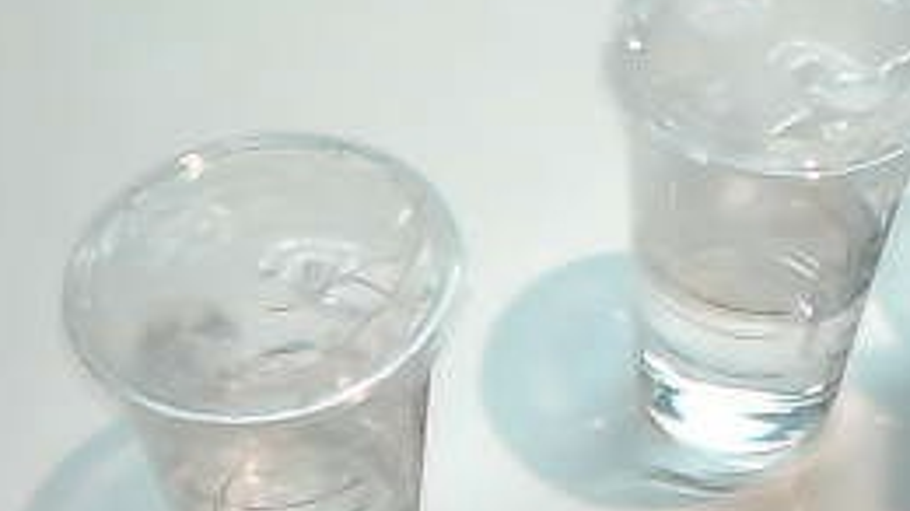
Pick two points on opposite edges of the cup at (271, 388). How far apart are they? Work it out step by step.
Physical size ~ 8.4 cm
Endpoints: (147, 457), (457, 287)
Size in pixels = sqrt((457 - 147)**2 + (457 - 287)**2) = 354 px
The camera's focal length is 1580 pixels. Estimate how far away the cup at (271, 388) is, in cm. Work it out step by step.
Depth = focal length * physical size / size in pixels = 1580 * 8.4 / 354 = 37.5 cm
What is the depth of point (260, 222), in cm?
40.2
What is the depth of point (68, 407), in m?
0.507
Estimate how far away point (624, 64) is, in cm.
42.2
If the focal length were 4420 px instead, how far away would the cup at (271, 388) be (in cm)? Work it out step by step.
Depth = focal length * physical size / size in pixels = 4420 * 8.4 / 354 = 104.9 cm
